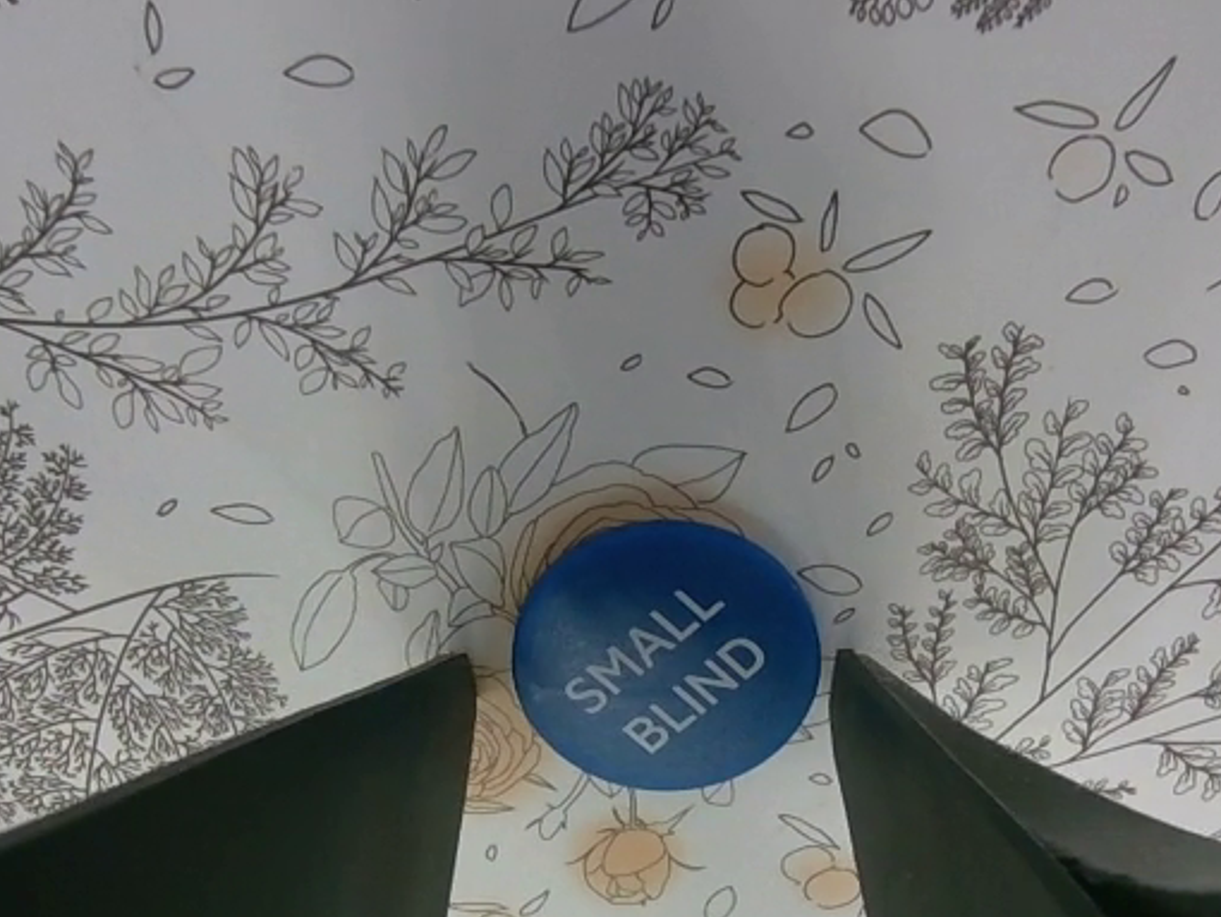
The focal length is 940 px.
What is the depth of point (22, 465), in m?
0.137
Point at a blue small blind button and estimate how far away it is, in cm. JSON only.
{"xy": [664, 638], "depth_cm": 14.6}
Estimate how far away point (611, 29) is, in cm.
11.2
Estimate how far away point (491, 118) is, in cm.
11.6
